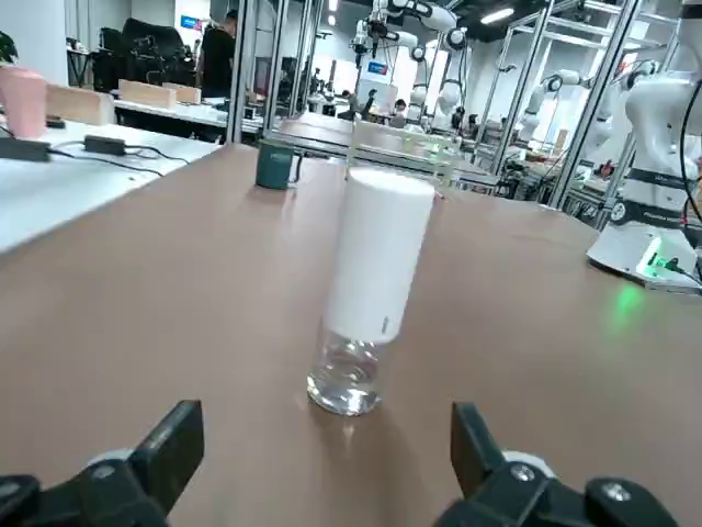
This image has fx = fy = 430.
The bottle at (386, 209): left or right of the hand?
Confirmed: right.
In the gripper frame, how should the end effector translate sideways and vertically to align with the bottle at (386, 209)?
Move the gripper 2.7 cm to the right and 7.4 cm up.
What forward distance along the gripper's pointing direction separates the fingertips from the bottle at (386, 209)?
12.2 cm ahead.
